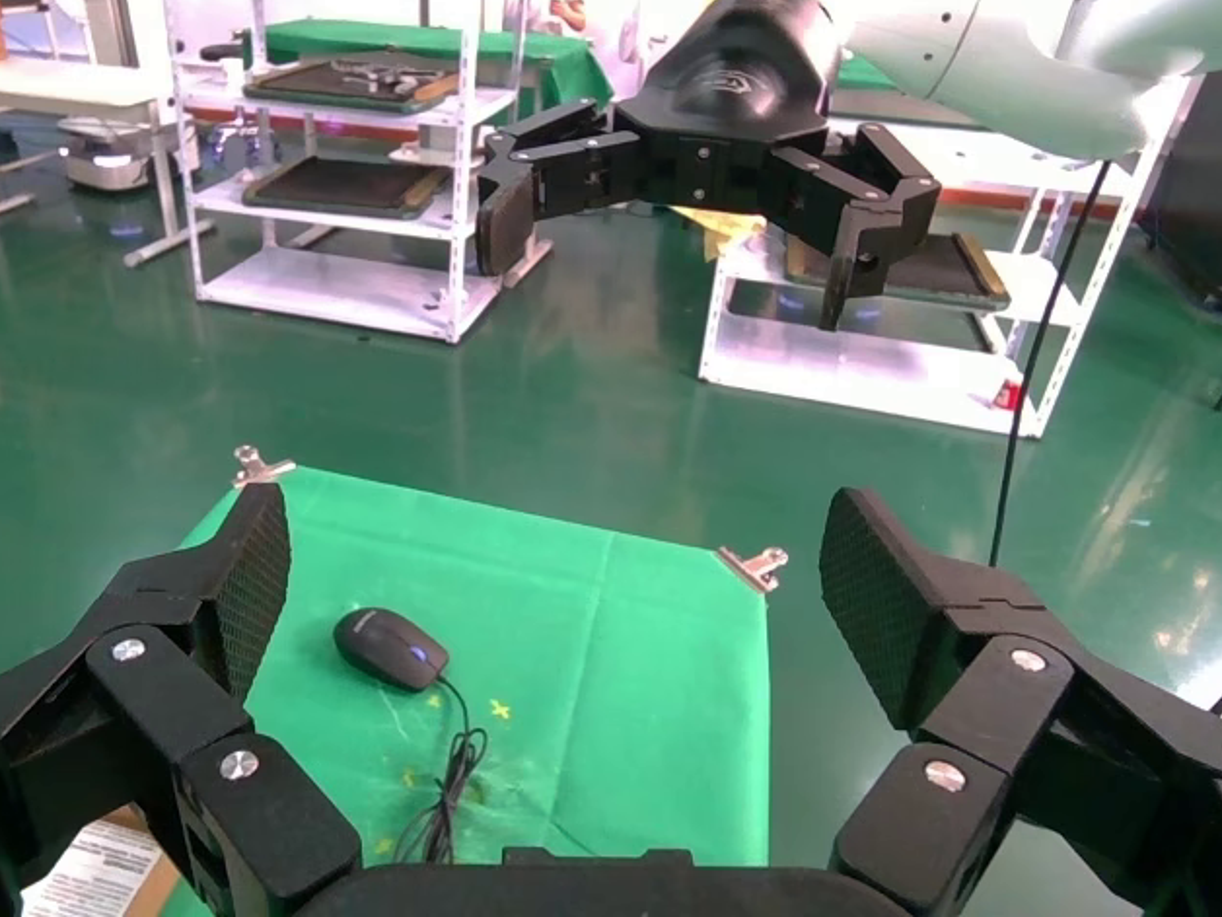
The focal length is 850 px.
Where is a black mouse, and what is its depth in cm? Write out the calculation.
Position in the image: (384, 645)
Edges: (341, 620), (438, 674)
Apparent size = √((438 - 341)² + (674 - 620)²) = 111 px
Actual size ≈ 9.6 cm
Distance = focal length · actual size / apparent size = 850 · 9.6 / 111 = 73.5 cm
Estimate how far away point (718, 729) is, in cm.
70.2
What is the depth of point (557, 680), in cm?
73.3
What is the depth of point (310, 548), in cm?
85.8
